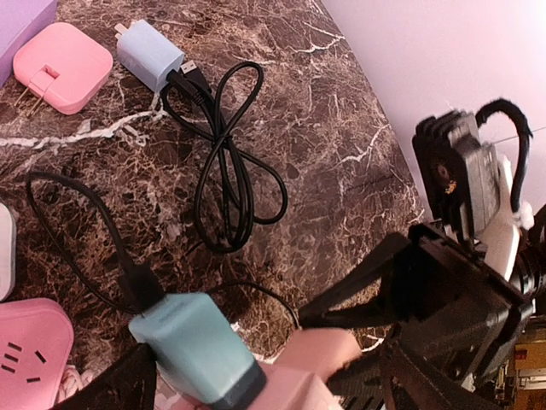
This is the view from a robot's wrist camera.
### I need the distance between the fingertips and the pale blue plug at (147, 53).
0.190 m

### In the camera on the hand, the pink square adapter at (63, 66) is how much up or down from the gripper center line?
up: 0.112 m

### I need the approach-axis distance from the fingertips to the pink square adapter at (63, 66).
0.109 m

